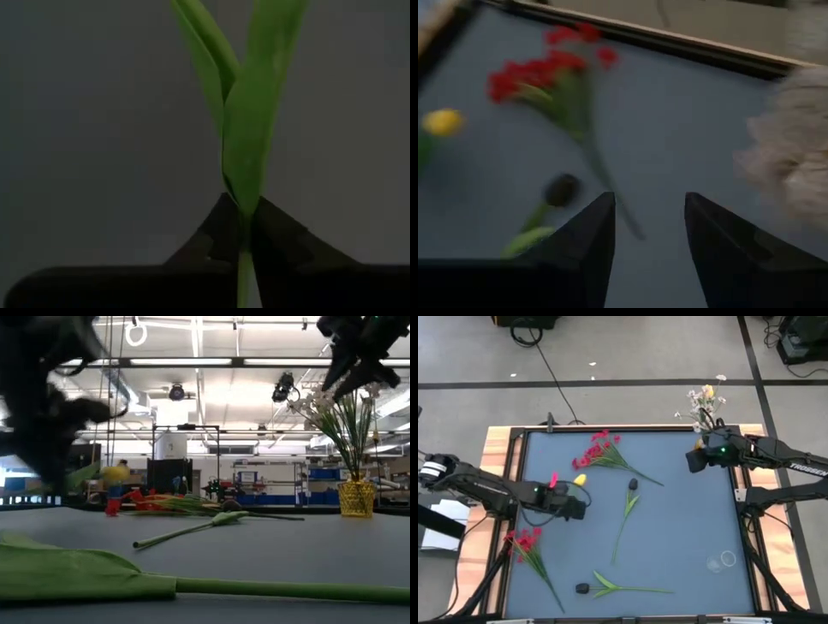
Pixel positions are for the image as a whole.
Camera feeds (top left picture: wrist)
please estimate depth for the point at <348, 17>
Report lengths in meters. 0.154 meters
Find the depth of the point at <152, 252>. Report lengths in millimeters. 145 millimeters
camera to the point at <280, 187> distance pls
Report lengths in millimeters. 156 millimeters
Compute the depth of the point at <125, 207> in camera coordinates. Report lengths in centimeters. 14.0 centimeters
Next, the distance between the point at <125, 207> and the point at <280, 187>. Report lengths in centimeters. 8.4 centimeters
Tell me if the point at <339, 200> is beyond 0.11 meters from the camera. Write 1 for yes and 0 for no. 1
